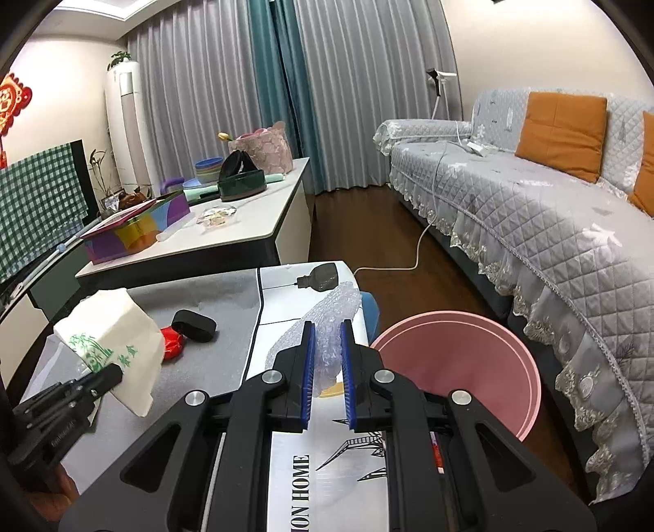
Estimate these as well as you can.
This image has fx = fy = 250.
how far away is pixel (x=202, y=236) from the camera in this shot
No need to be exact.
approx. 43 cm

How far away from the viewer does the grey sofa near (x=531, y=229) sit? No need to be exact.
approx. 40 cm

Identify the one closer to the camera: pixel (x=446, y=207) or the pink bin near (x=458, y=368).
the pink bin near (x=458, y=368)

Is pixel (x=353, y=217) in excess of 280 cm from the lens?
no

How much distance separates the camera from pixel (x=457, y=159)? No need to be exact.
approx. 80 cm

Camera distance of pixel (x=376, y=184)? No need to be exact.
approx. 215 cm

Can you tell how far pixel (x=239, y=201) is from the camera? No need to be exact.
approx. 62 cm

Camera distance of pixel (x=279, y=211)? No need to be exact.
approx. 47 cm

